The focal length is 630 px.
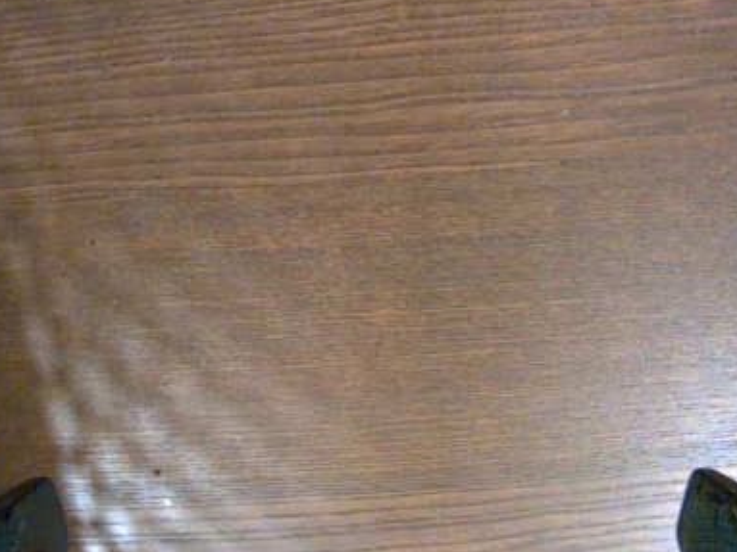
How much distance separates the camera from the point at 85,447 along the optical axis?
0.918 ft

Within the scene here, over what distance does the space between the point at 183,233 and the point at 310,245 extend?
1.98 inches

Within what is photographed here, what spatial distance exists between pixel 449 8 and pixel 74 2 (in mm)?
133

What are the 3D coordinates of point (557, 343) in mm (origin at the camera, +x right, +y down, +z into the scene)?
(73, 26, 240)

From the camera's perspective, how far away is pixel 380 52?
21.7cm

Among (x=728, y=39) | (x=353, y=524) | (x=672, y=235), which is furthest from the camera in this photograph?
(x=353, y=524)

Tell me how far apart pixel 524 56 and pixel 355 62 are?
0.190ft

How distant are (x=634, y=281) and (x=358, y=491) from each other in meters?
0.14

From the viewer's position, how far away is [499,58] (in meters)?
0.21

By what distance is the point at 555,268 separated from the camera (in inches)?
9.13

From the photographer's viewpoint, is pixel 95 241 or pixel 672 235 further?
pixel 95 241

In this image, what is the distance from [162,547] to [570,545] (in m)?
0.19

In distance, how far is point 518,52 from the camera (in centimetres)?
21.2

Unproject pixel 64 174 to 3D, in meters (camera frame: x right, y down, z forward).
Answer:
(-0.118, -0.039, 0.243)

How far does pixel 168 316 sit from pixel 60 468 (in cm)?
9.7

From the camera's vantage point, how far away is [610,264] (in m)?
0.23

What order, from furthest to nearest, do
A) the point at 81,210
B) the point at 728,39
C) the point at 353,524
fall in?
the point at 353,524 → the point at 81,210 → the point at 728,39

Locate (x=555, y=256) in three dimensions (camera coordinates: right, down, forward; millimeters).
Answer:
(69, -7, 231)

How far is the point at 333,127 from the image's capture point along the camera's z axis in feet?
0.74

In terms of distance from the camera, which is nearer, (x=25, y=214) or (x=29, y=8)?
(x=29, y=8)

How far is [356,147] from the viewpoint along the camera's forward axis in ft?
0.75

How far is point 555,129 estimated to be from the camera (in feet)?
0.71
